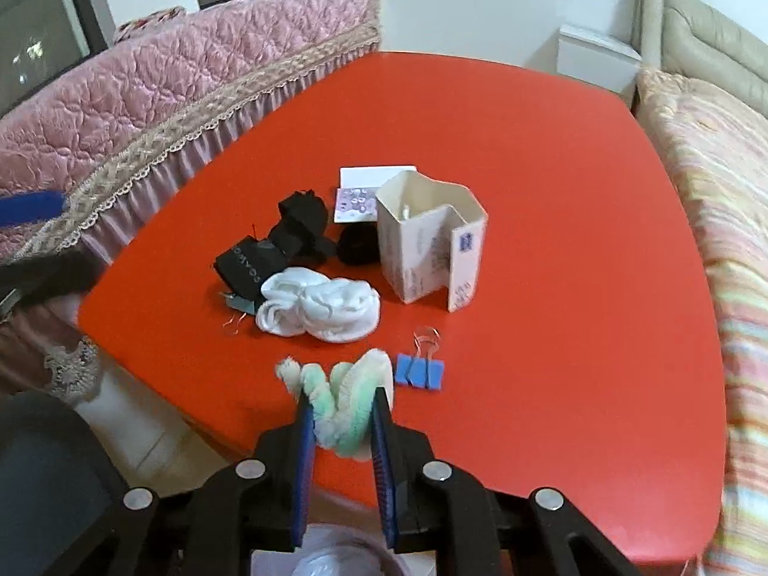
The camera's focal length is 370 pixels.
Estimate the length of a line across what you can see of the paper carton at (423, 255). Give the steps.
True size: about 7.6 cm
Edge pixels: (416, 300), (436, 180)
Size in the image = sqrt((436 - 416)^2 + (300 - 180)^2) = 122 px
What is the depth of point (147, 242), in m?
0.317
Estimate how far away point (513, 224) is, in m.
0.266
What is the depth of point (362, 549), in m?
0.504
